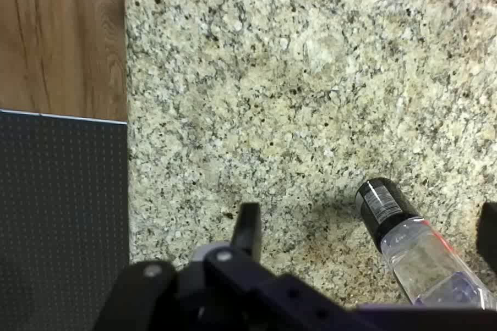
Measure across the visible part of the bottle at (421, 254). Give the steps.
True span ≈ 6.1 cm
Endpoints: (395, 277), (441, 237)
Span in the image = √((441 − 395)² + (277 − 237)²) = 61 px
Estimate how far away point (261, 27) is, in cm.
46.1
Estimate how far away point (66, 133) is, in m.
1.329
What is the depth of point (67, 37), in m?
1.216
